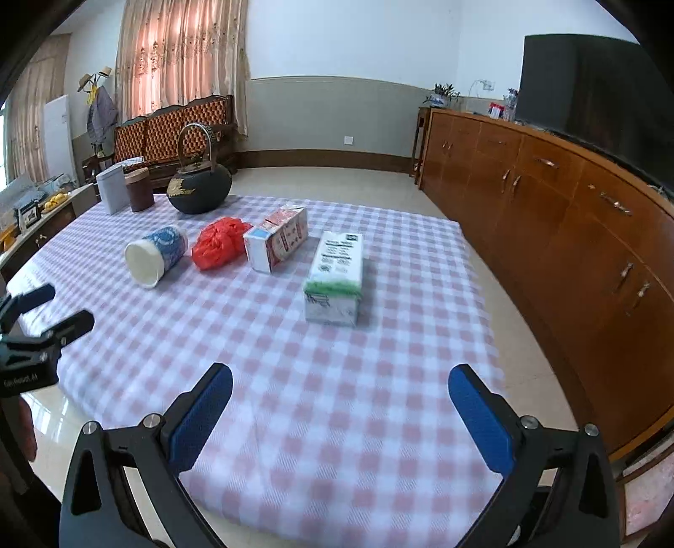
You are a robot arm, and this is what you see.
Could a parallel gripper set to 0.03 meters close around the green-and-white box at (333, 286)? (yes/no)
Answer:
No.
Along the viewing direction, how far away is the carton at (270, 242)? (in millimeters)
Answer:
298
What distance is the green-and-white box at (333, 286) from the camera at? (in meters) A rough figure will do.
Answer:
0.24
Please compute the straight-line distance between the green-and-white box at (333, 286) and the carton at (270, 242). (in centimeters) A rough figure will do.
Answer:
11
